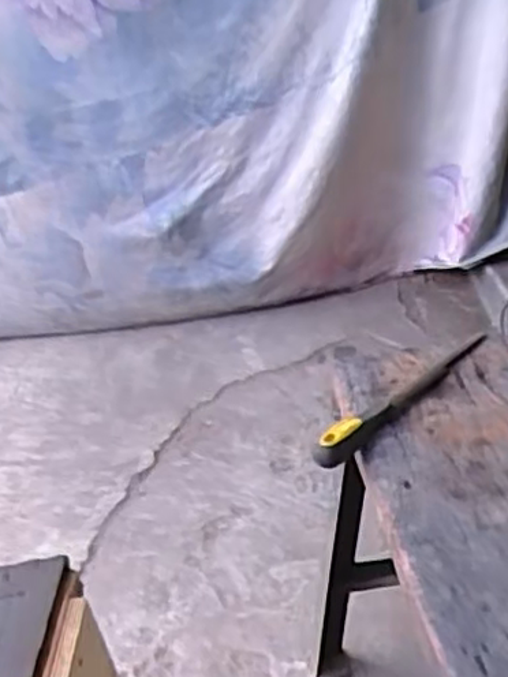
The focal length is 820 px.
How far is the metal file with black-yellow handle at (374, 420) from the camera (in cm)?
82.8
